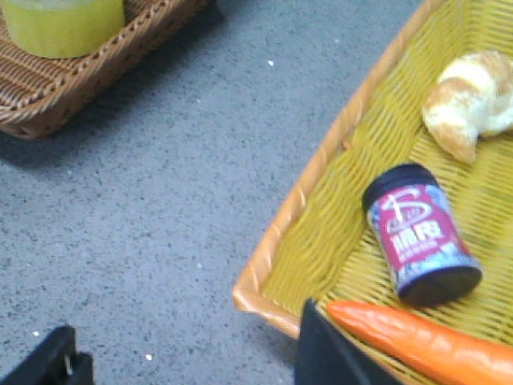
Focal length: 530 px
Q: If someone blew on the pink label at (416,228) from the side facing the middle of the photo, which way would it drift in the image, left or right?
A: right
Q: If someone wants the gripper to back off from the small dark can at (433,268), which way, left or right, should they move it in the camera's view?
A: left
